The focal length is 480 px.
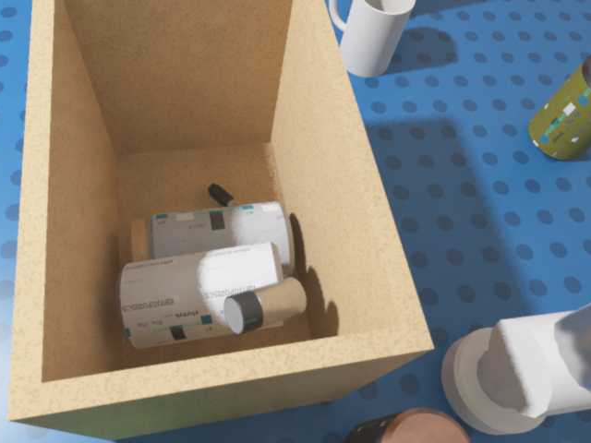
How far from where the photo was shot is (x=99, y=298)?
0.351 m

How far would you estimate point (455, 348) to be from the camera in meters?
0.450

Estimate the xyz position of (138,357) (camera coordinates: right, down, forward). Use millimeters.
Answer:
(-141, 123, 425)

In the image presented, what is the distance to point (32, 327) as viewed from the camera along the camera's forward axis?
0.220 meters

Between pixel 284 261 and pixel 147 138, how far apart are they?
20.9 cm

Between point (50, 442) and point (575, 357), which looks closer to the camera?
point (575, 357)

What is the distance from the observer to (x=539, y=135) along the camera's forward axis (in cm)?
59.4

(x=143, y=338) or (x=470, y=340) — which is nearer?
(x=143, y=338)

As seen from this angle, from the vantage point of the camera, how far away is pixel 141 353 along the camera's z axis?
1.402ft

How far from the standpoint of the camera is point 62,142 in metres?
0.294

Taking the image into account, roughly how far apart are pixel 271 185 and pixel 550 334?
0.988ft

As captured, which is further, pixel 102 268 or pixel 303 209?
pixel 303 209

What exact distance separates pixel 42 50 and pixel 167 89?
0.155 m

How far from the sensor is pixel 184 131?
50.3 cm

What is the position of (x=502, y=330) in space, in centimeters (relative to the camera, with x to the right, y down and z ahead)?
(15.7, 8.3, 36.9)

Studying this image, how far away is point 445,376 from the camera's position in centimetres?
44.9

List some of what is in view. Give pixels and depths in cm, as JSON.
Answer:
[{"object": "can", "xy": [588, 105], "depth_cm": 52.7}, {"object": "battery", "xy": [264, 305], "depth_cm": 30.5}, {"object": "plug", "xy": [221, 196], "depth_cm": 49.7}]

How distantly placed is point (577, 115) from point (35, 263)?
0.557 meters
